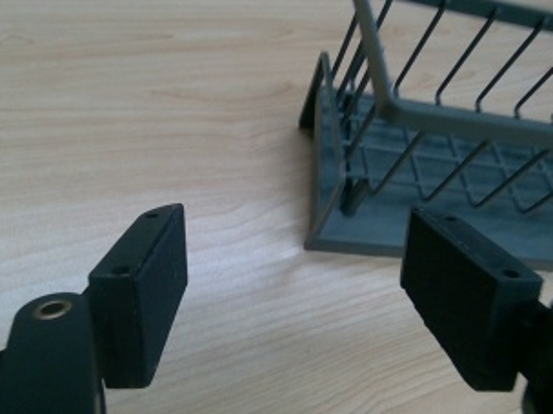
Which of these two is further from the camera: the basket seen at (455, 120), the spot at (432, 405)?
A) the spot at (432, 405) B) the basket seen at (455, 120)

A) the spot at (432, 405)

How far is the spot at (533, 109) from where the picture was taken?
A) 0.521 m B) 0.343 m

B) 0.343 m

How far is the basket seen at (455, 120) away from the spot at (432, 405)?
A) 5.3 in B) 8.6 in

A) 5.3 in

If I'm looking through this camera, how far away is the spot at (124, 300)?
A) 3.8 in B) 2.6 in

B) 2.6 in

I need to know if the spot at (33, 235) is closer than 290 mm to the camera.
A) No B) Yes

B) Yes

